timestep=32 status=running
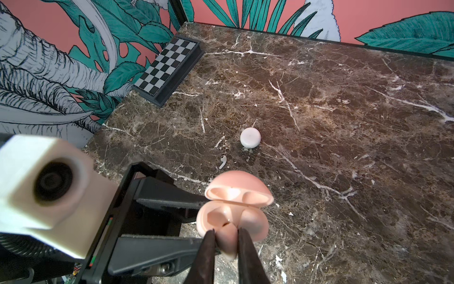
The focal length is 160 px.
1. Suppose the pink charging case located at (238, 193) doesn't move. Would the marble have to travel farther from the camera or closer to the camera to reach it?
closer
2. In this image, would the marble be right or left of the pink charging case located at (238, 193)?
right
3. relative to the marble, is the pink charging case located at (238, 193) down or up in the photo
down
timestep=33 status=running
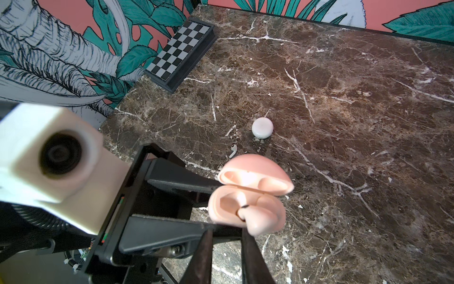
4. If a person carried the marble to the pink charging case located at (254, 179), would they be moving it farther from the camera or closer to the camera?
closer
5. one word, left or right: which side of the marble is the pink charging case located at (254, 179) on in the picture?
left
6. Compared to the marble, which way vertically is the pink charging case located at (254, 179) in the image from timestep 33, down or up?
down
